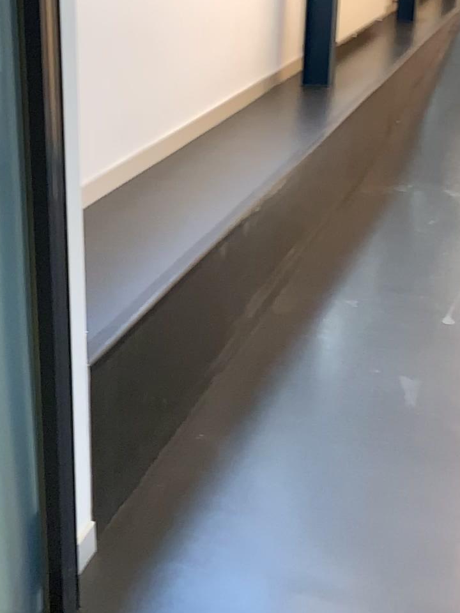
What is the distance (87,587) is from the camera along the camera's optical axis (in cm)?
235

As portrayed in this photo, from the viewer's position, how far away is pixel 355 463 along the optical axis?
2.91 metres

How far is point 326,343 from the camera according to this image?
365 cm

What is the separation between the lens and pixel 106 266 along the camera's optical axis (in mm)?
2872

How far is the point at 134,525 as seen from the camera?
2.59 m

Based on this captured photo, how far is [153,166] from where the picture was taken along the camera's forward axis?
400 centimetres

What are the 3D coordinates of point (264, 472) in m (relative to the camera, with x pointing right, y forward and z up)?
(0.09, 2.85, -0.45)

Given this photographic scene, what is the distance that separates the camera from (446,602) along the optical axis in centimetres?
237

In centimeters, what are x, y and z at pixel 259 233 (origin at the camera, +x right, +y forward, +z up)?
(11, 384, 27)

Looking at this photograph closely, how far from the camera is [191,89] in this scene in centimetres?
440

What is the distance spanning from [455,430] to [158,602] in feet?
3.83

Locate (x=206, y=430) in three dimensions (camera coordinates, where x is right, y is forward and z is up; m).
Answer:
(-0.07, 3.07, -0.36)

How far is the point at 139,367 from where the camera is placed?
2.71m
